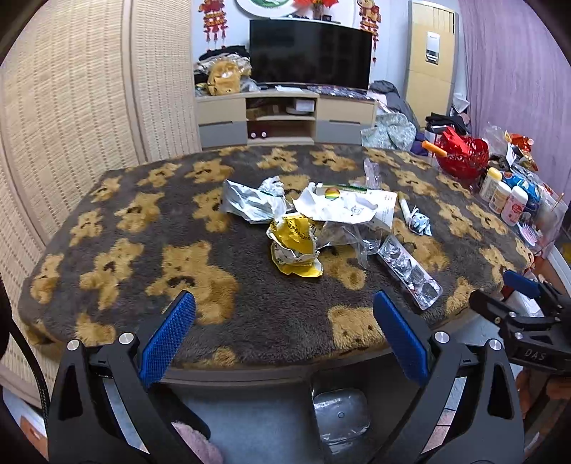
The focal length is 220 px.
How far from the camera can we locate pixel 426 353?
0.059 metres

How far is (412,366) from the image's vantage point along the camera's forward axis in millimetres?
63

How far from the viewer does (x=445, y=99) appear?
130.7cm

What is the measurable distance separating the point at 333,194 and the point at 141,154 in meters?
0.704

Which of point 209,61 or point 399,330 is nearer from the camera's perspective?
point 399,330

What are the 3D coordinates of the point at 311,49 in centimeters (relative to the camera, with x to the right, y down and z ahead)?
(21.8, -151.9, 138.6)

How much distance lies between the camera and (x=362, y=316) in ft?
0.719

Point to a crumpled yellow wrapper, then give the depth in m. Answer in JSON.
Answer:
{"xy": [294, 246], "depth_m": 0.236}

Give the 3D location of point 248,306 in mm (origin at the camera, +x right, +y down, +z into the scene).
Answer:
(-41, 83, 229)

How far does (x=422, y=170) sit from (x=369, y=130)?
47.48 inches

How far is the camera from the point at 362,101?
54.73 inches

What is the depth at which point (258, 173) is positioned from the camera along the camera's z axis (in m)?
0.463

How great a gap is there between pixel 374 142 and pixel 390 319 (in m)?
1.747

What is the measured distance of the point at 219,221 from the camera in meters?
0.337

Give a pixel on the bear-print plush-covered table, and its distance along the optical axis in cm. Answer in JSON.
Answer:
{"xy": [118, 250], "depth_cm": 27.9}

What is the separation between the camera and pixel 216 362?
185mm

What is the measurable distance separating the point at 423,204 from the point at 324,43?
181.3cm

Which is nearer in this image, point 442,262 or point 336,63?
point 442,262

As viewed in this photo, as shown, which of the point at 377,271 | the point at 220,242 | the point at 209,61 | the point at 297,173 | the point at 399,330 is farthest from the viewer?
the point at 209,61
